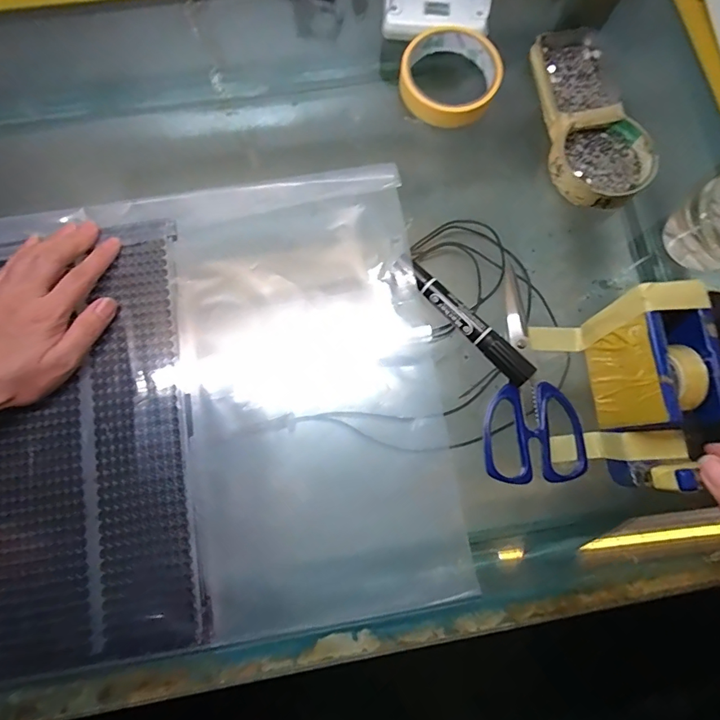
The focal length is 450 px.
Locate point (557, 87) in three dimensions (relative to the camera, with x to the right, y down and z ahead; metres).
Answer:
(0.186, -0.257, 0.422)

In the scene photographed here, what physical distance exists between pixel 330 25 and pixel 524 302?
1.264 feet

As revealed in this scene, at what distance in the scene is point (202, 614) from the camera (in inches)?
12.85

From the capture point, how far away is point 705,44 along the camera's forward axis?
44.1cm

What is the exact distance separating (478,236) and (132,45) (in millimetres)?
461

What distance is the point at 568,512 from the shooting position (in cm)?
51.1

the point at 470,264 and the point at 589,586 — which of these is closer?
the point at 589,586

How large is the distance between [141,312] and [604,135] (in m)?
0.441

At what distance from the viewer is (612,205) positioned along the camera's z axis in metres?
0.390

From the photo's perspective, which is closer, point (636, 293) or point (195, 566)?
point (636, 293)

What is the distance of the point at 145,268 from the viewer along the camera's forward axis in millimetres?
382

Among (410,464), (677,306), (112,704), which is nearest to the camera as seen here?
(677,306)

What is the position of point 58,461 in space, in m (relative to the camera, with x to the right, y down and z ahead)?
(-0.236, 0.079, 0.350)

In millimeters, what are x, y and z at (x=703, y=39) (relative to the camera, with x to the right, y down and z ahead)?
(339, -315, 441)

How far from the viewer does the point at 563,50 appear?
426 mm

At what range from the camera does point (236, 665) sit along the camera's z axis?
0.328 metres

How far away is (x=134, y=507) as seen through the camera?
343 mm

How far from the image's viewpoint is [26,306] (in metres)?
0.334

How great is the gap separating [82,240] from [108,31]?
290 millimetres

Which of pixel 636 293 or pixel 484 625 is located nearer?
pixel 636 293

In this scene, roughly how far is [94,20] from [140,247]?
0.290 metres

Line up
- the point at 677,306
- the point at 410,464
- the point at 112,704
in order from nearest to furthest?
the point at 677,306, the point at 112,704, the point at 410,464

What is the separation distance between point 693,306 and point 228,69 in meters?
0.593
